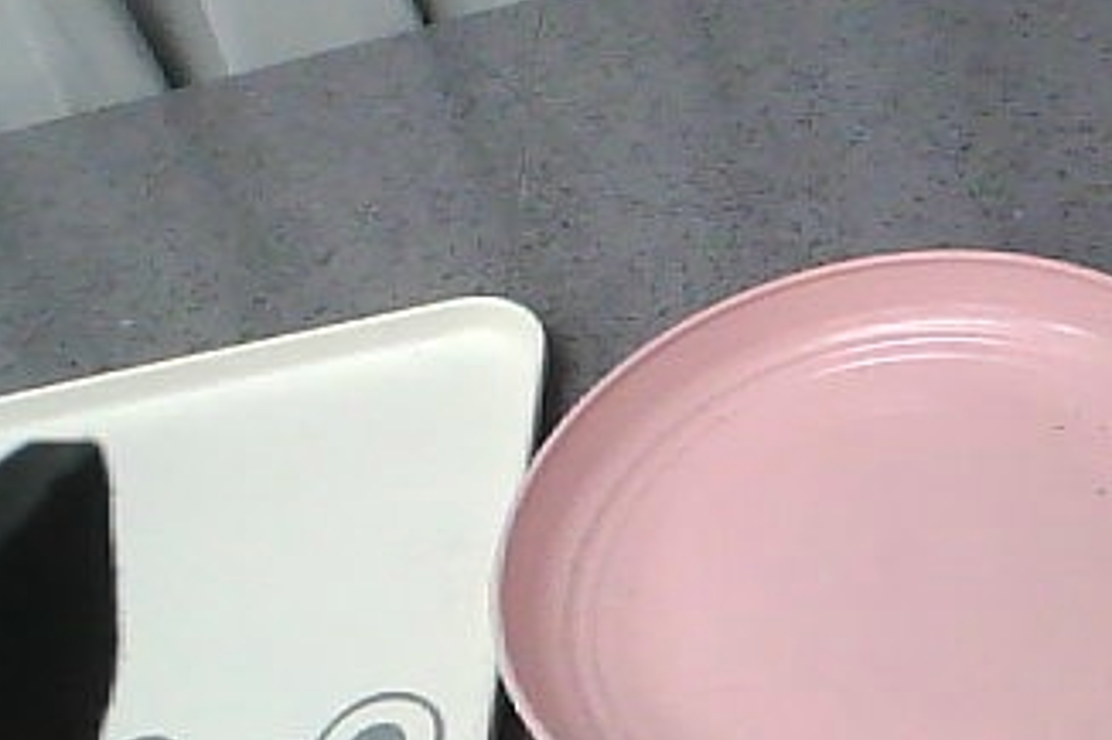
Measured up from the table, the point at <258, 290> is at 0 millimetres.
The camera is 322 millimetres above the table.
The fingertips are 238 millimetres off the table.
